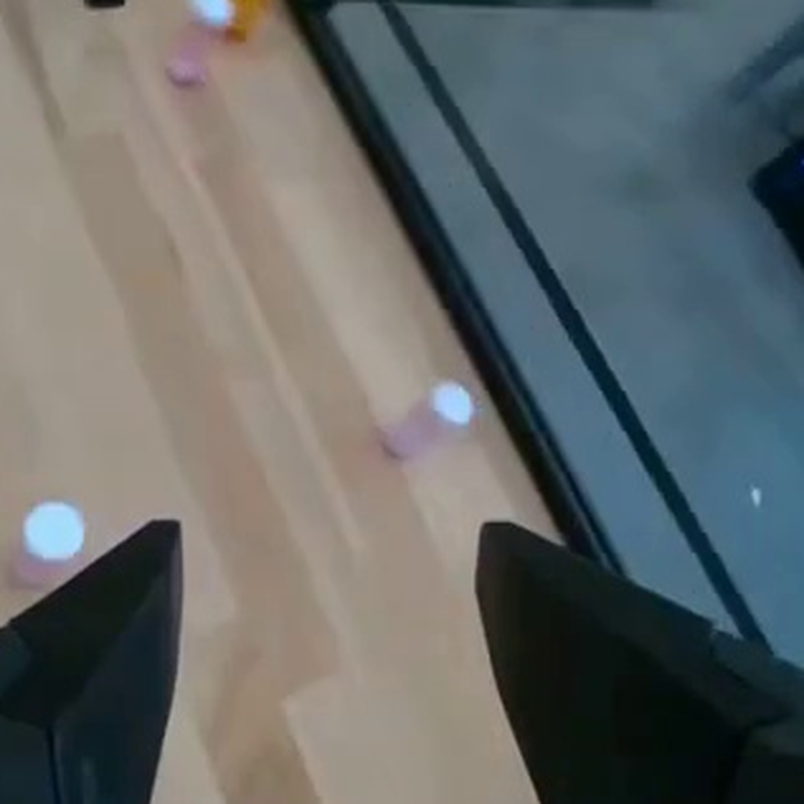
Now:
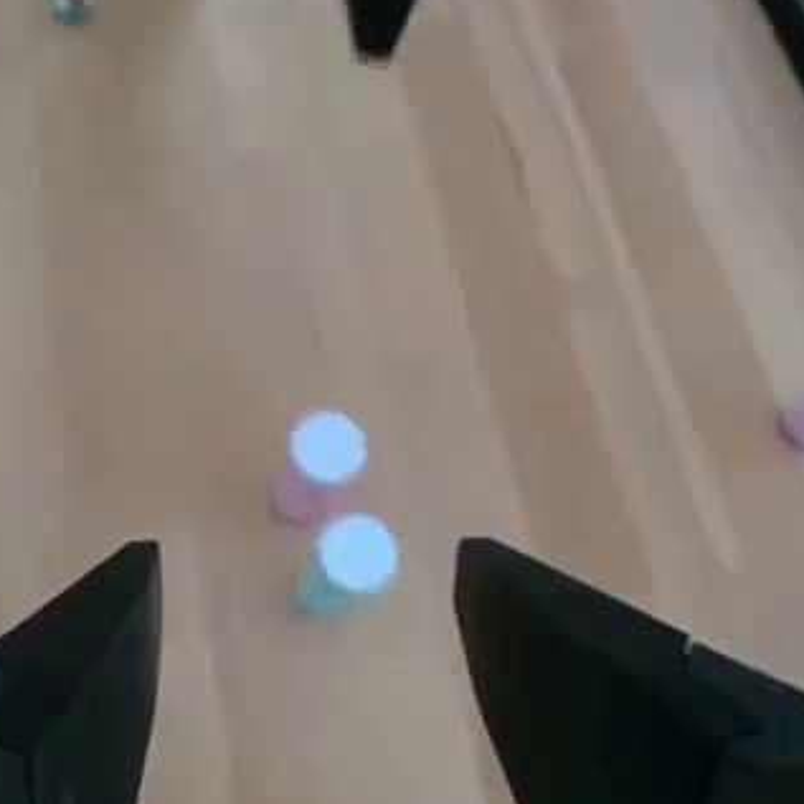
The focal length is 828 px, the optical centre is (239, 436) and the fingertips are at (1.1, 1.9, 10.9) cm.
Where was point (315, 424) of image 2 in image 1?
[40, 514]
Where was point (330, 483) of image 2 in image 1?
[60, 560]
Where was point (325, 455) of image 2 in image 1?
[52, 540]
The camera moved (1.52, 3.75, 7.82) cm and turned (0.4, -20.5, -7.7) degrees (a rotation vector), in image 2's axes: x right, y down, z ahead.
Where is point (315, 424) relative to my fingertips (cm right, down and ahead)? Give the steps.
Same point in image 1: (40, 514)
Lens distortion: small
Without the rotation = (40, 514) rotated by (-0.4, 20.5, 7.7) degrees = (331, 511)
Shift in y = 511 - 424 = 87 px
Pixels from centre = 511 - 436 = 75 px
Depth = (focal length · move down - pixels from centre · move ahead) / shift = (828 · 3.75 - 75 · 7.82) / 87 = (3105 - 586.5) / 87 = 2518.5 / 87 = 28.9 cm
Right of the camera = (x - centre x) · depth / focal length = (315 - 239) · 28.9 / 828 = 2.7 cm
Down from the camera = (y - centre y) · depth / focal length = (424 - 436) · 28.9 / 828 = -0.4 cm
From the fingertips = (right, down, depth) - fingertips = (2.7, -0.4, 28.9) - (1.1, 1.9, 10.9) = (1.6, -2.3, 18.0) cm
Is that point where the fingertips would close? no
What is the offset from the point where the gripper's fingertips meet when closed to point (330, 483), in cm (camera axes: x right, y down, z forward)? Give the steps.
Same point in image 1: (60, 560)
Lens distortion: small
Without the rotation = (60, 560) rotated by (-0.4, 20.5, 7.7) degrees = (344, 559)
Shift in y = 559 - 483 = 76 px
Pixels from centre = 559 - 436 = 123 px
Depth = (focal length · move down - pixels from centre · move ahead) / shift = (828 · 3.75 - 123 · 7.82) / 76 = (3105 - 961.86) / 76 = 2143.14 / 76 = 28.2 cm
Right of the camera = (x - centre x) · depth / focal length = (330 - 239) · 28.2 / 828 = 3.1 cm
Down from the camera = (y - centre y) · depth / focal length = (483 - 436) · 28.2 / 828 = 1.6 cm
From the fingertips = (right, down, depth) - fingertips = (3.1, 1.6, 28.2) - (1.1, 1.9, 10.9) = (2.0, -0.3, 17.3) cm
Is that point where the fingertips would close? no
